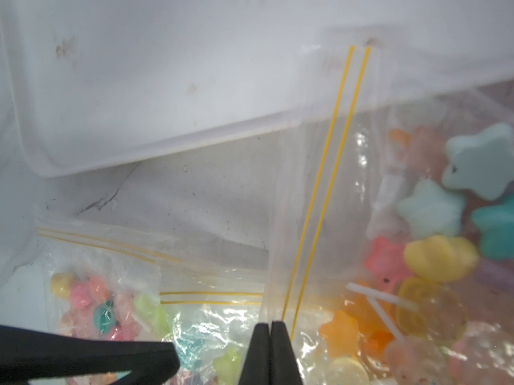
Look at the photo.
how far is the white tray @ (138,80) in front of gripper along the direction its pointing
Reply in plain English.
Projected onto the approach axis, the distance from the fingertips to the white tray @ (138,80) comes to 4.2 inches.
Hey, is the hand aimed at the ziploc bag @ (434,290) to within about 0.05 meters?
no
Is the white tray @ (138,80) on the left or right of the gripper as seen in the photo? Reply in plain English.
With the gripper as reference, the white tray @ (138,80) sits to the left.
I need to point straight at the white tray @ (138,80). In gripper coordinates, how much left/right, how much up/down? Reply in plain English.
To center the white tray @ (138,80) on the tool axis, the gripper moves 3.4 inches left and 3.4 inches up.
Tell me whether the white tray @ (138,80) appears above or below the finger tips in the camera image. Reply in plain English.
The white tray @ (138,80) appears above the finger tips in the camera image.
